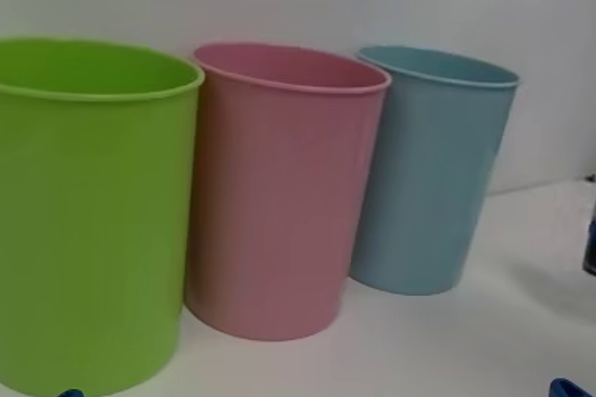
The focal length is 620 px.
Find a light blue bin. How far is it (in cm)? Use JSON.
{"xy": [440, 135], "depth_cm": 57.7}
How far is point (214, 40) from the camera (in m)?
0.566
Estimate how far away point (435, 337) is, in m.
0.581
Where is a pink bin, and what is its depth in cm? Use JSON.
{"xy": [282, 163], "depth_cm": 46.5}
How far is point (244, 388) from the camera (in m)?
0.474
